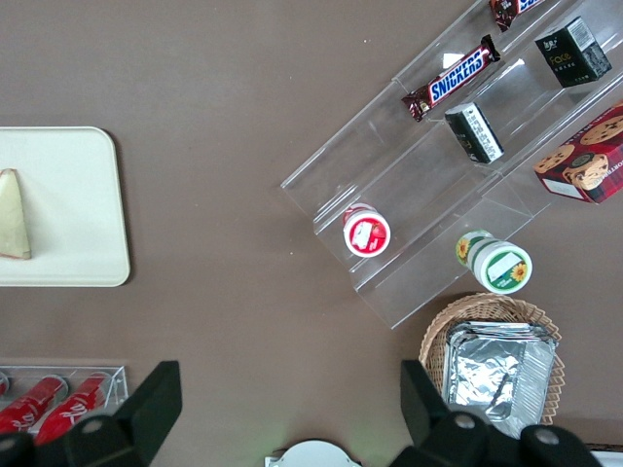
* **depth reading for the point at (213, 169) (centimetres):** 60.0
* **the point at (397, 261) camera distance (centimetres):** 59.5
* **the point at (306, 53) depth estimate (centimetres):** 55.3
* **camera-to-point at (124, 78) distance (centimetres):** 57.2
* **measured distance the point at (306, 53) to the point at (124, 78) (centimetres):** 27.0
* **Euclidean distance the point at (477, 412) to the point at (405, 60) (centimetres):** 54.4
